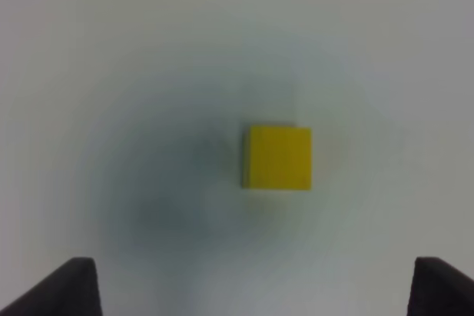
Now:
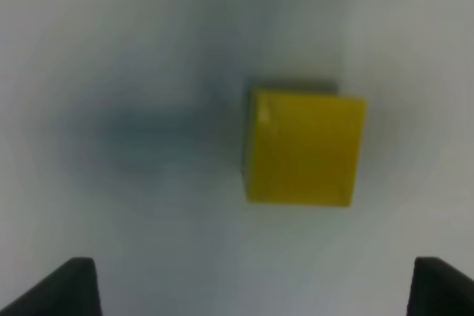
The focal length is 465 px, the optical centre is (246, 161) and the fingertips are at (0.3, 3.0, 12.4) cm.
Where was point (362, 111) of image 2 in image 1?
[310, 134]
